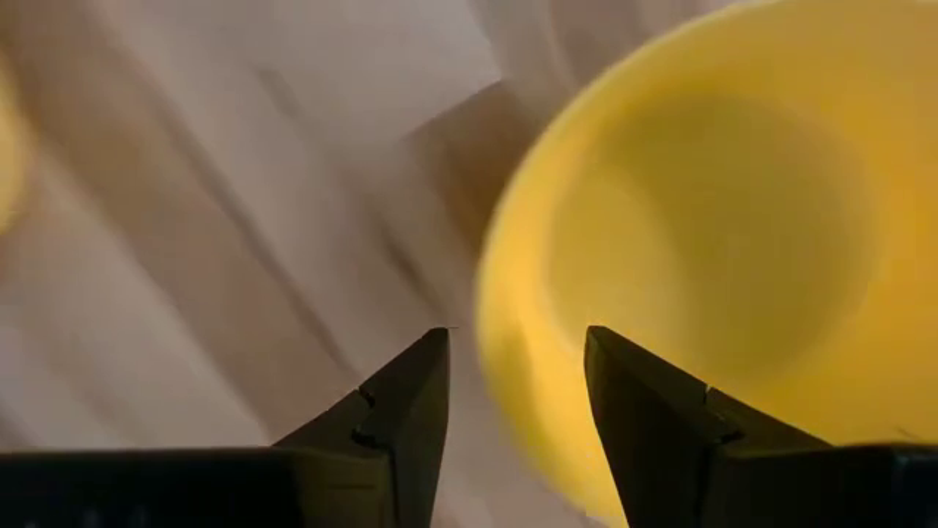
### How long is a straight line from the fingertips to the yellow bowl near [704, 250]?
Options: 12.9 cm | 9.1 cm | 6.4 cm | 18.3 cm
6.4 cm

